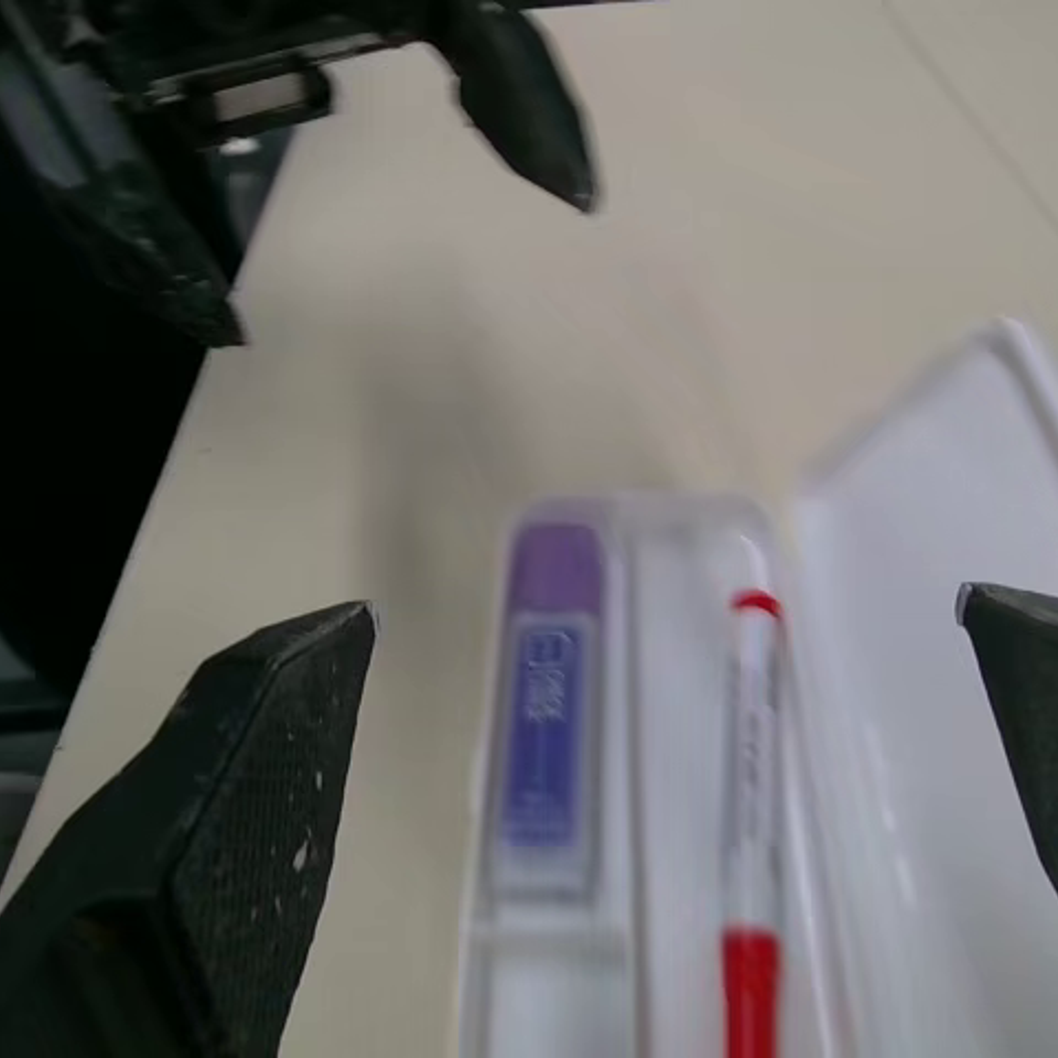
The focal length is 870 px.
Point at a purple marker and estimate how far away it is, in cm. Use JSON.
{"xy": [543, 832], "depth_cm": 23.3}
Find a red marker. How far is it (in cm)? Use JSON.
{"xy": [754, 715], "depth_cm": 25.2}
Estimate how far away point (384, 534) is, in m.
0.302
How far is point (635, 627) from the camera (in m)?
0.274
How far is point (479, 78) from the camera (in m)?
0.192
